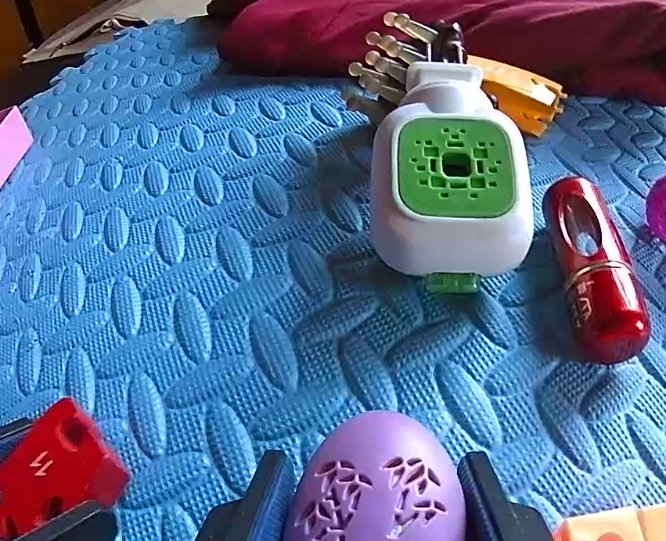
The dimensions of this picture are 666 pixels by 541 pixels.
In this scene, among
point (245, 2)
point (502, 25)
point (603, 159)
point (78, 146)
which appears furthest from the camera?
point (245, 2)

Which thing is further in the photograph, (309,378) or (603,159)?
(603,159)

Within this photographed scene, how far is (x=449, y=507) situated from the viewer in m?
0.09

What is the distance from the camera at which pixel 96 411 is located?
140mm

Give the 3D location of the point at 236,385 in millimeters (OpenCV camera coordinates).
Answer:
(-30, 35, 144)

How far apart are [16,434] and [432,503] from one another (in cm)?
11.9

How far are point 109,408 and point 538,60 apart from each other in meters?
0.27

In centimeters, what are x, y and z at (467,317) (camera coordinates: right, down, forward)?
(4.4, 1.5, 15.4)

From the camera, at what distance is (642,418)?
122 millimetres

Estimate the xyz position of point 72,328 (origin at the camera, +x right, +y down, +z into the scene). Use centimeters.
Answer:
(-10.0, 1.9, 16.4)

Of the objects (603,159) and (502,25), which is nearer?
(603,159)

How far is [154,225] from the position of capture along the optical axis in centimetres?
19.9

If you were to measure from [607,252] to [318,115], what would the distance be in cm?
16.2

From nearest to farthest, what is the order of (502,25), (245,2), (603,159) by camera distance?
(603,159) < (502,25) < (245,2)

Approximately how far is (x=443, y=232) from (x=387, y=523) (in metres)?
0.08

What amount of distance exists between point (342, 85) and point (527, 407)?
0.21m

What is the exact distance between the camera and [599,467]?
11.4 centimetres

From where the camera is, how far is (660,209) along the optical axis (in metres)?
0.16

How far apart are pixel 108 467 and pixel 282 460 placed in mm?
49

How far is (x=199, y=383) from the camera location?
0.14 m

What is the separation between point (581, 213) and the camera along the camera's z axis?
0.15m

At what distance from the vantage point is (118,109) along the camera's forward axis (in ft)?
0.94

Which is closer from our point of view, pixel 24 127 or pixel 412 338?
pixel 412 338
